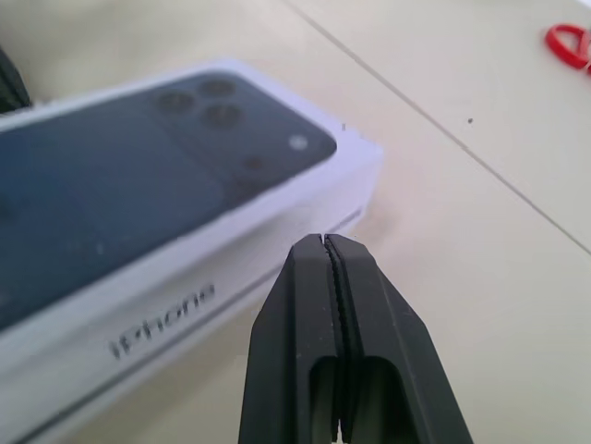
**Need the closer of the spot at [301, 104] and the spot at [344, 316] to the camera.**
the spot at [344, 316]

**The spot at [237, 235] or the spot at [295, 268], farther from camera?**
the spot at [237, 235]

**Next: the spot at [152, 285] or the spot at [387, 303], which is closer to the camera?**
the spot at [387, 303]

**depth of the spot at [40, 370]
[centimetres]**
8.5 centimetres

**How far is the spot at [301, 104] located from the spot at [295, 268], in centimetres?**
9.5 centimetres

